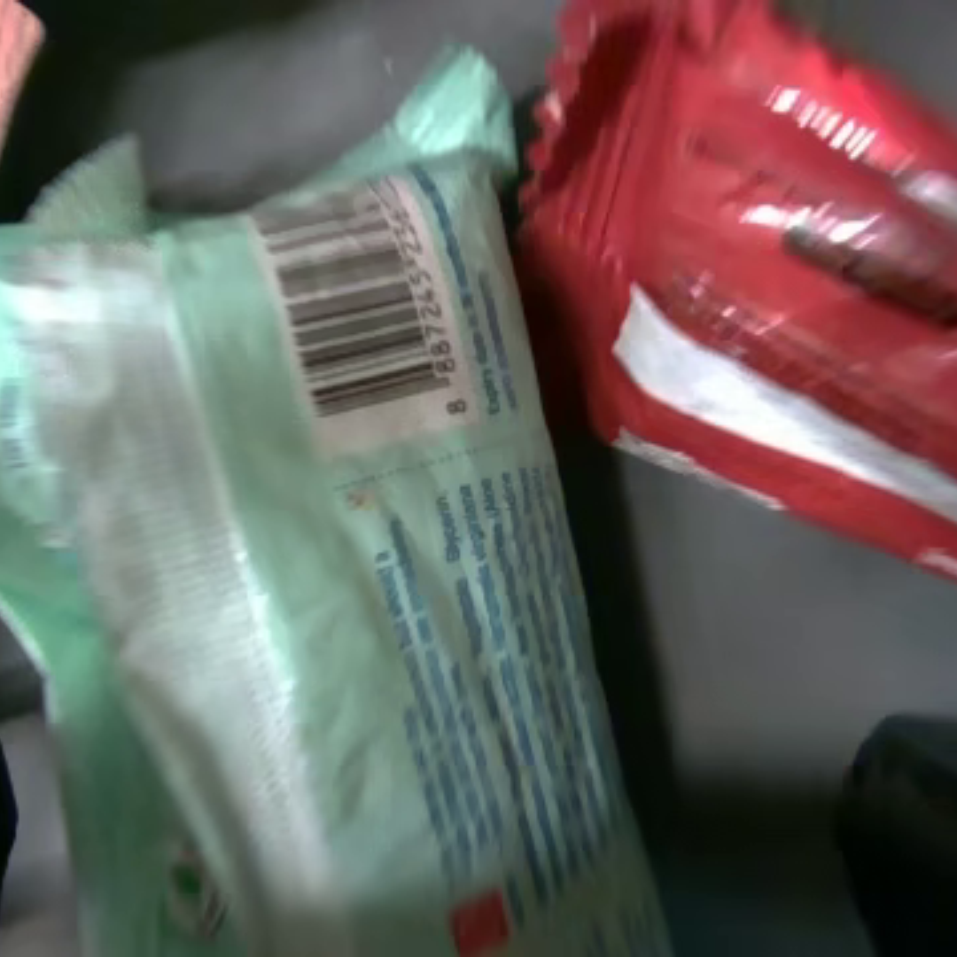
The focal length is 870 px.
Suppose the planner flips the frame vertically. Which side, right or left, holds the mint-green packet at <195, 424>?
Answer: left
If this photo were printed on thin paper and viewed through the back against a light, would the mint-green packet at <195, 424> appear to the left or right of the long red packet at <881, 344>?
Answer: right
